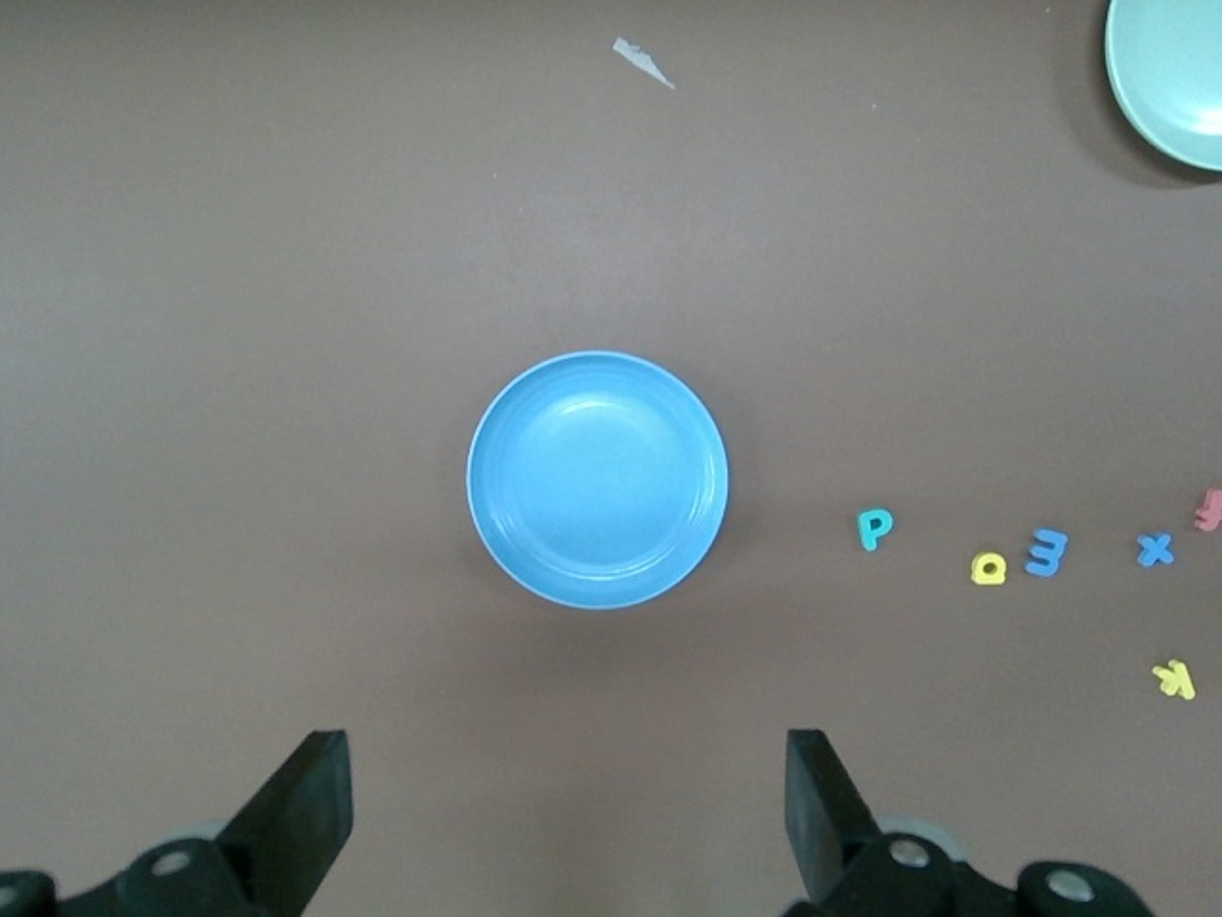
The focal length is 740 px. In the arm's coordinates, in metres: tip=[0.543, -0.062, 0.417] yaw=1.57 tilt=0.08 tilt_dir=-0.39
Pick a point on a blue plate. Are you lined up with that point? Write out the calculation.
Blue plate: at (596, 467)
Where the gripper would land: (620, 459)
Error right in the image ≈ -0.019 m
Error up in the image ≈ -0.005 m
Image right, in the arm's axes = (cos(yaw), sin(yaw)) = (cos(1.57), sin(1.57)) = (0.001, 1.000)
Image up, in the arm's axes = (-sin(yaw), cos(yaw)) = (-1.000, 0.001)
Move = error right × image right + error up × image up = -0.019 × (0.001, 1.000) + (-0.005) × (-1.000, 0.001) = (0.005, -0.019) m
Goal = tip + move = (0.543, -0.062) + (0.005, -0.019) = (0.548, -0.081) m
Length of the move = √(0.005² + (-0.019)²) = 0.01965 m
Lined up (within 0.02 m)? 0.01965 < 0.02, so yes
